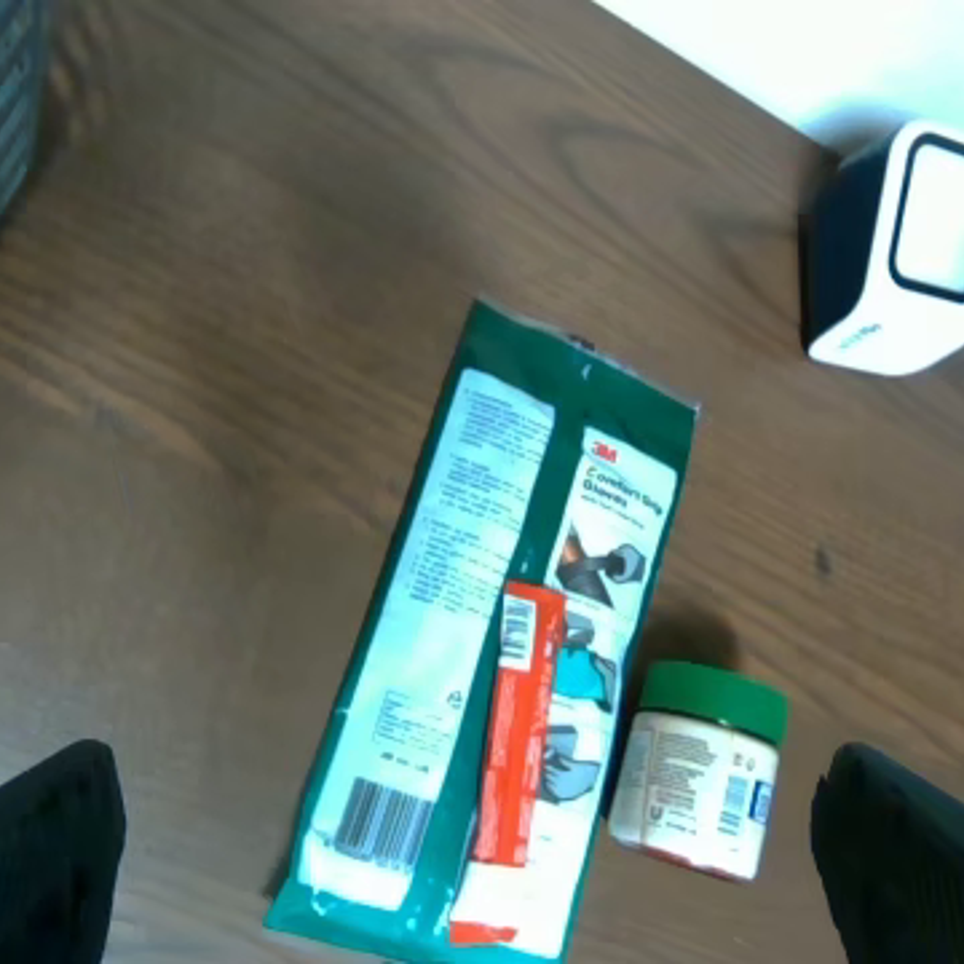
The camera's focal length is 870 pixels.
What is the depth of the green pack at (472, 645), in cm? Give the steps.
Physical size ≈ 12.9 cm
Endpoints: (368, 612), (620, 692)
Apparent size = sqrt((620 - 368)^2 + (692 - 612)^2) = 264 px
Depth = focal length * physical size / apparent size = 870 * 12.9 / 264 = 42.5 cm
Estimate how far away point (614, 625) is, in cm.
42.5
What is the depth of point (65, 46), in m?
0.396
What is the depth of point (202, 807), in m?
0.356
